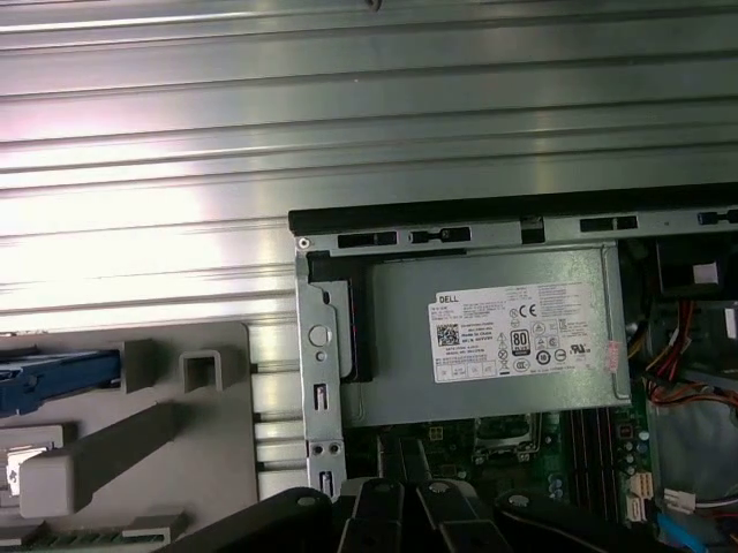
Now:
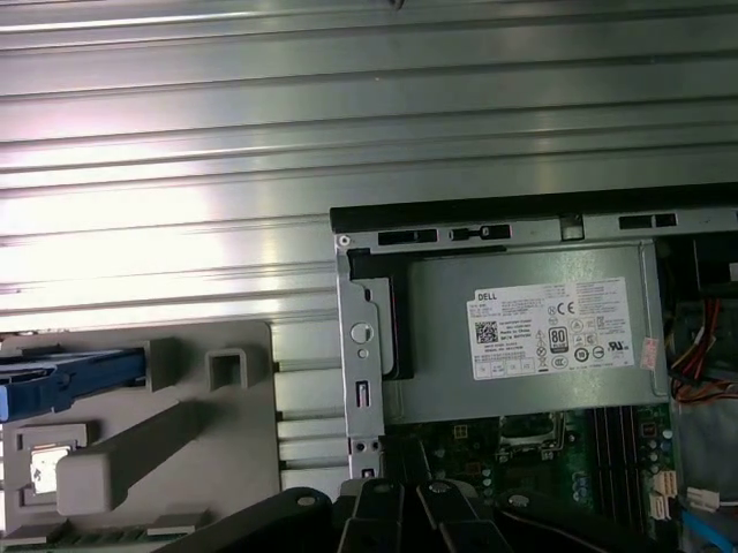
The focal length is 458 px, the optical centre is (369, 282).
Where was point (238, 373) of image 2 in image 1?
[213, 375]
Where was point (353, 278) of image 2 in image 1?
[311, 281]
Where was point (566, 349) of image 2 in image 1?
[528, 352]
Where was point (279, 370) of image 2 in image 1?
[257, 371]
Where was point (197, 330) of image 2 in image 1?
[176, 331]
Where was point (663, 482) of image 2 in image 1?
[639, 483]
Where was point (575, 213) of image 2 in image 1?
[537, 216]
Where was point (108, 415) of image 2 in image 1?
[84, 416]
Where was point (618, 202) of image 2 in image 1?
[580, 204]
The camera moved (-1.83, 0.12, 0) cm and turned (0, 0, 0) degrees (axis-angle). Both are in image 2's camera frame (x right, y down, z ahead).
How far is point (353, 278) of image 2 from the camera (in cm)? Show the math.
Same point in image 1: (311, 281)
Lens distortion: small
Without the rotation = (311, 281) rotated by (0, 0, 0) degrees = (311, 281)
Parallax in x = 311 − 353 = -42 px
Pixels from centre = 311 − 369 = -58 px
Depth = (focal length × move right − pixels from centre × move ahead) / parallax = (458 × (-1.83) − (-58) × 0) / (-42) = (-838.14 − 0) / (-42) = -838.14 / (-42) = 20.0 cm
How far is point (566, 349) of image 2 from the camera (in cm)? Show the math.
Same point in image 1: (528, 352)
Lens distortion: small
Without the rotation = (528, 352) rotated by (0, 0, 0) degrees = (528, 352)
Parallax in x = 528 − 566 = -38 px
Pixels from centre = 528 − 369 = 159 px
Depth = (focal length × move right − pixels from centre × move ahead) / parallax = (458 × (-1.83) − 159 × 0) / (-38) = (-838.14 − 0) / (-38) = -838.14 / (-38) = 22.1 cm
